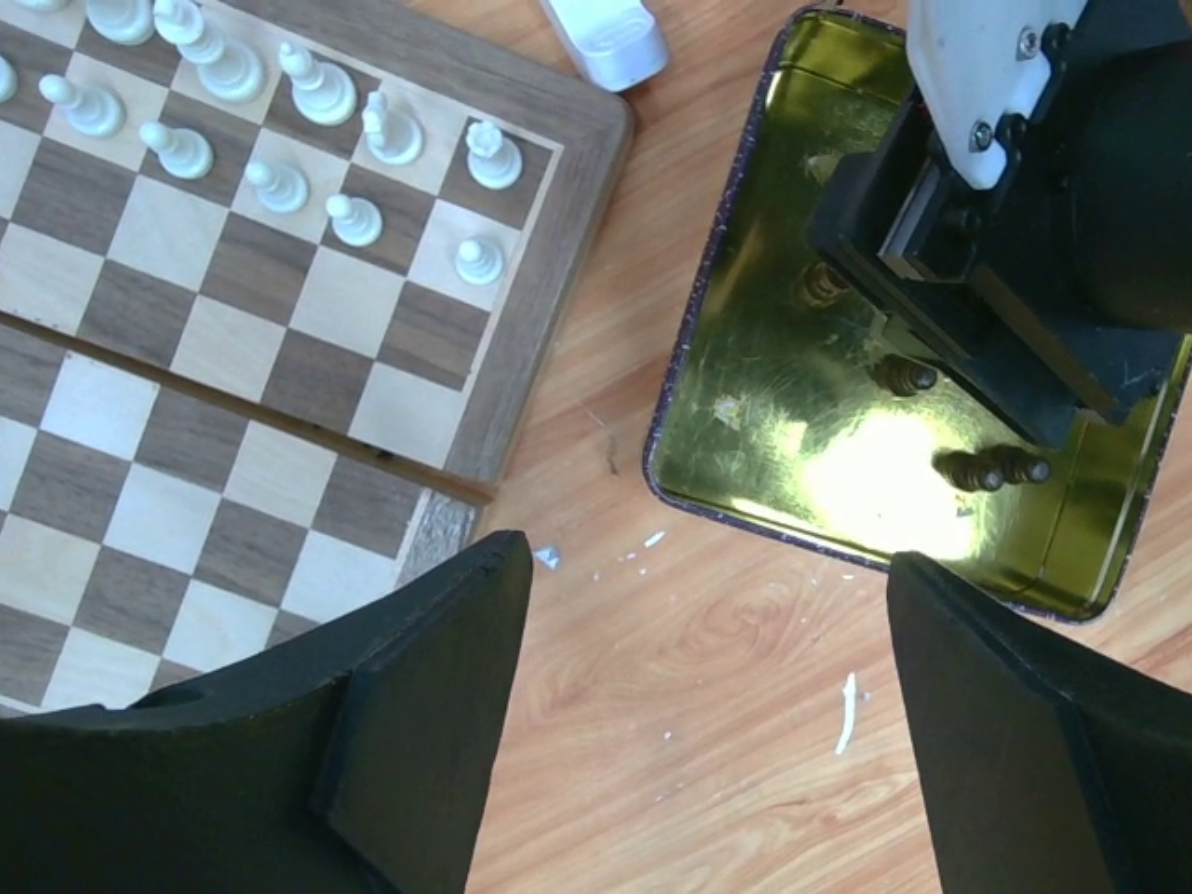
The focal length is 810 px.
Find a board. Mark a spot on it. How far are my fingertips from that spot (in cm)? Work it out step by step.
Where the fingertips would meet: pixel (705, 555), depth ~ 14.9 cm
Board: pixel (341, 336), depth ~ 27.2 cm
Ahead = object depth - fingertip depth = 27.2 - 14.9 = 12.3 cm
Right of the fingertips ~ -12.4 cm
Down from the fingertips ~ -5.9 cm
Distance = sqrt(ahead**2 + right**2 + down**2) = sqrt(12.3**2 + (-12.4)**2 + (-5.9)**2) = 18.4 cm
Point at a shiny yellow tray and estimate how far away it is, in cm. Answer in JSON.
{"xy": [790, 451], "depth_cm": 31.6}
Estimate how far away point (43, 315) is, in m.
0.26
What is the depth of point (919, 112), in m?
0.16
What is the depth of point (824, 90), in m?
0.30
